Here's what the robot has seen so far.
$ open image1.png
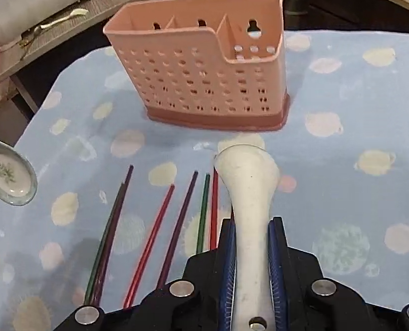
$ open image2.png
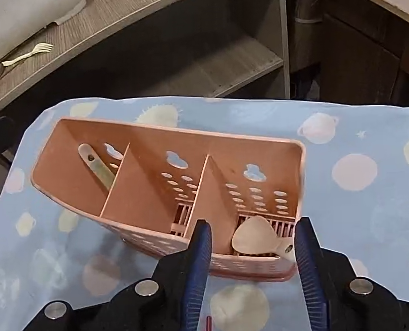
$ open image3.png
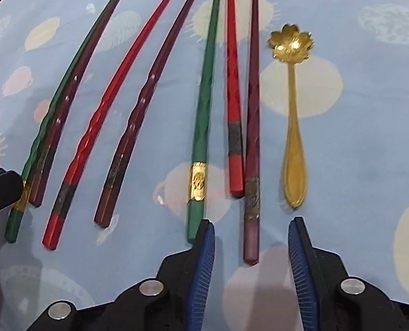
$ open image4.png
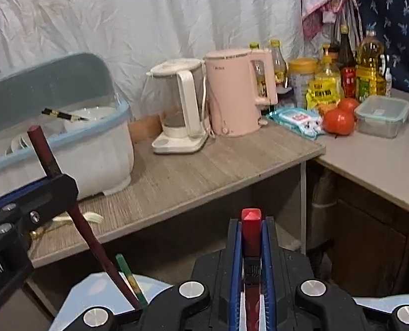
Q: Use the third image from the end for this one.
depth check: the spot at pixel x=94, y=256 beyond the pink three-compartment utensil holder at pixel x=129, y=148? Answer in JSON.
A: {"estimate": true}
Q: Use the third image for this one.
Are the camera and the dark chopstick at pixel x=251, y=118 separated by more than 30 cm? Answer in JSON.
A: {"estimate": false}
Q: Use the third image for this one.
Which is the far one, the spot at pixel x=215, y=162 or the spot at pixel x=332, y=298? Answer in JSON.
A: {"estimate": "spot at pixel x=215, y=162"}
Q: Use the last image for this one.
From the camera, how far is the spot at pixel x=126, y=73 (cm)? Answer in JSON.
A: {"estimate_cm": 85.5}
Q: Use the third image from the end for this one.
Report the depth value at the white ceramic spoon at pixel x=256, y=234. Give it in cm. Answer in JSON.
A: {"estimate_cm": 25.9}
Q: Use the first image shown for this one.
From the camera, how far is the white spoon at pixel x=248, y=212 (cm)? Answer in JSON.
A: {"estimate_cm": 12.7}
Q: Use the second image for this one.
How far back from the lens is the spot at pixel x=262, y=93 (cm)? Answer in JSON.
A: {"estimate_cm": 96.3}
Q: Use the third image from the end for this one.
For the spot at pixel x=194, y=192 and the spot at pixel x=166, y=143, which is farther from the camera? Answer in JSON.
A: {"estimate": "spot at pixel x=194, y=192"}
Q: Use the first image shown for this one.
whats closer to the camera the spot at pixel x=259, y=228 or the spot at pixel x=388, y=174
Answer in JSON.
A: {"estimate": "spot at pixel x=259, y=228"}
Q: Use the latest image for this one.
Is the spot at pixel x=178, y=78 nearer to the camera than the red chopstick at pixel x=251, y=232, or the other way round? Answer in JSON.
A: {"estimate": "red chopstick at pixel x=251, y=232"}
